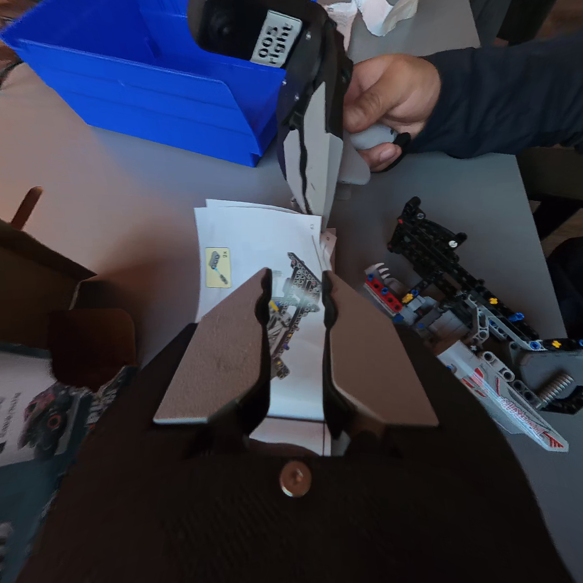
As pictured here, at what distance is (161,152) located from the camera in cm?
35.5

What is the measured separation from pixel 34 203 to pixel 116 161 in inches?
4.34

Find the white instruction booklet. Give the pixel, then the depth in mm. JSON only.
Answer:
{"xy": [256, 251], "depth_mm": 227}

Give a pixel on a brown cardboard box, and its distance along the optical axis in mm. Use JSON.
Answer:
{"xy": [28, 272], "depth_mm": 234}

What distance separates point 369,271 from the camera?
22.9 centimetres

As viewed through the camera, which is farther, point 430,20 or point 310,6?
point 430,20

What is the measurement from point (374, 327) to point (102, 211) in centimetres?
36.3

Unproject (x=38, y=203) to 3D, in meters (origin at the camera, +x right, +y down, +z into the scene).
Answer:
(-0.313, -0.108, 0.337)

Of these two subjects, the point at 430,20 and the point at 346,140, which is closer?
the point at 346,140

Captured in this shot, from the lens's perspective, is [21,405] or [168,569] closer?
[168,569]

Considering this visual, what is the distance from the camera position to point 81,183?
345 mm

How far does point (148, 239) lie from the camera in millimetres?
303

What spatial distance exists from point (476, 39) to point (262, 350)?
58.9 centimetres

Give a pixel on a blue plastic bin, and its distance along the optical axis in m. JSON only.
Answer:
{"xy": [148, 86], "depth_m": 0.272}

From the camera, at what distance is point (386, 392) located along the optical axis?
0.069 metres

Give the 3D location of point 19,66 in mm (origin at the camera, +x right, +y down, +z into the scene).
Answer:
(-454, -375, 461)

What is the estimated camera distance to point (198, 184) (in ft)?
1.077

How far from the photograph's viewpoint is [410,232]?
20.9cm

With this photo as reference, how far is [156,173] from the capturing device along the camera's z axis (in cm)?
34.1

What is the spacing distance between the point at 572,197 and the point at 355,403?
0.511 m
